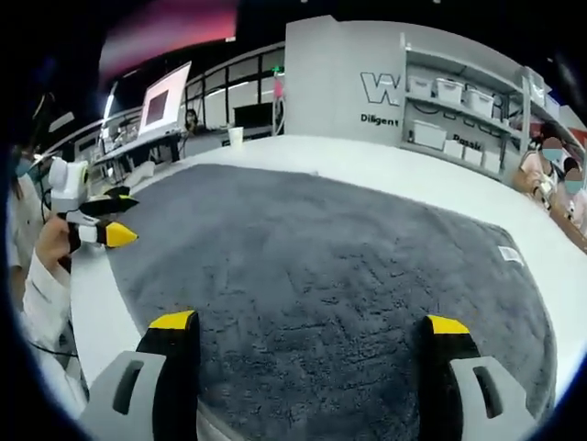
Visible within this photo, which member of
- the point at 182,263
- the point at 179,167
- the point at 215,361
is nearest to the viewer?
the point at 215,361

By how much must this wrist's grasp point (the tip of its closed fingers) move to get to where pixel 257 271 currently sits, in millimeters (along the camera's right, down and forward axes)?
(-48, -22, 20)

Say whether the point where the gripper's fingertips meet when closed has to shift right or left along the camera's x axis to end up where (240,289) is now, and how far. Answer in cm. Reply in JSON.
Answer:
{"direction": "left", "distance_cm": 5.7}

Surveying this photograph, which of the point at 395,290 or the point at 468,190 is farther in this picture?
the point at 468,190

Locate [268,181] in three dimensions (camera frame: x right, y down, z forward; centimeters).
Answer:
(-6.2, -8.2, 32.5)

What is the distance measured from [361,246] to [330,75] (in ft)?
9.539

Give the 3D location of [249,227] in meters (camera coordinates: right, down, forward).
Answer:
(-0.057, -0.002, 0.201)

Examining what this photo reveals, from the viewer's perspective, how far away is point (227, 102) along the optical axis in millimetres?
3662

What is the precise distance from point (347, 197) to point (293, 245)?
0.435 feet

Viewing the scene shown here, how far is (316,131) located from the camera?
260.0cm

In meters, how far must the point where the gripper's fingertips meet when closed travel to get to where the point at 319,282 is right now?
0.020

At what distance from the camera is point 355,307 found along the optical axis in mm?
119

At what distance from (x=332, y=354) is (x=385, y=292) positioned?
0.062 metres

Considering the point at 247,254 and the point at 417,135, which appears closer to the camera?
the point at 247,254

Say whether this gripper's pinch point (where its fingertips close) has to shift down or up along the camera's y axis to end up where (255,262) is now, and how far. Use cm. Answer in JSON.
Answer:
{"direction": "up", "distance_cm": 2.8}

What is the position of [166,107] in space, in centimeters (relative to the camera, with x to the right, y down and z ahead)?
(-47.8, -42.3, 44.5)

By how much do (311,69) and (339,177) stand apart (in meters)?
2.805

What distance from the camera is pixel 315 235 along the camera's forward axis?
0.189 m

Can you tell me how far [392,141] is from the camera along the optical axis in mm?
2226

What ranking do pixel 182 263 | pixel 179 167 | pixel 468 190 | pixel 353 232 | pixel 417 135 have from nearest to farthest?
pixel 182 263 → pixel 353 232 → pixel 468 190 → pixel 179 167 → pixel 417 135

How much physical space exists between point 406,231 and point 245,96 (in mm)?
4532

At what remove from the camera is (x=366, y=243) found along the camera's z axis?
18.0 centimetres

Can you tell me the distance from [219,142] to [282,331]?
2370mm

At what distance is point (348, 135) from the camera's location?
8.116ft

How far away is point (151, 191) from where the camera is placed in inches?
12.59

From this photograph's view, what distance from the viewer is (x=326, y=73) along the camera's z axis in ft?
6.822
